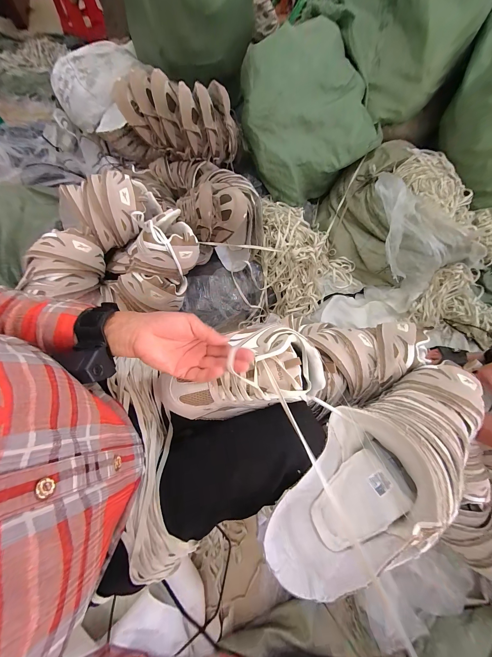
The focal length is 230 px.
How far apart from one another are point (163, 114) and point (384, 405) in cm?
92.8

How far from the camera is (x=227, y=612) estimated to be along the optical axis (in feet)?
1.856

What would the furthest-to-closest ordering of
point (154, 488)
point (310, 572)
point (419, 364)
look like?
point (419, 364) > point (154, 488) > point (310, 572)

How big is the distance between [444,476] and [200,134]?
97.2 cm

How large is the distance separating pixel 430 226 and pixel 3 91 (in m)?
2.175

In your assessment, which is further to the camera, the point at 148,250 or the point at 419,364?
the point at 148,250

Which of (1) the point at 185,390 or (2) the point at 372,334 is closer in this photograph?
(1) the point at 185,390

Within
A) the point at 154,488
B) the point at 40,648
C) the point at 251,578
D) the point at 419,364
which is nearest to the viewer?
the point at 40,648

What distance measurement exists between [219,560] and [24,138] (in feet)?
6.076

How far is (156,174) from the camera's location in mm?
750

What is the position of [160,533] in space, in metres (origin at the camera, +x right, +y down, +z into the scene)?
(-0.109, 0.260, 0.293)

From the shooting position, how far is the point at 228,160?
83.5 cm

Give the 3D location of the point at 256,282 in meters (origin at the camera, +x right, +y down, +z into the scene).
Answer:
(0.036, -0.160, 0.802)

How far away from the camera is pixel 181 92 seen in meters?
0.624

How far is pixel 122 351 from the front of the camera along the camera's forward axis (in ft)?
0.857

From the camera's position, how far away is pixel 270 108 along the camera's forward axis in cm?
73.4

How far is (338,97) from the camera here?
0.747m

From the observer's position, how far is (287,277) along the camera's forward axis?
0.798 m

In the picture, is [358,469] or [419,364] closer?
[358,469]

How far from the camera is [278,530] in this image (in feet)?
0.950

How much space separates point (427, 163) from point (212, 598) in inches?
63.75

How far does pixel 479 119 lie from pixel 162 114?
1082 mm

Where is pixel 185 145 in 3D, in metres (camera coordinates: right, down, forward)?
(-0.195, -0.585, 0.737)
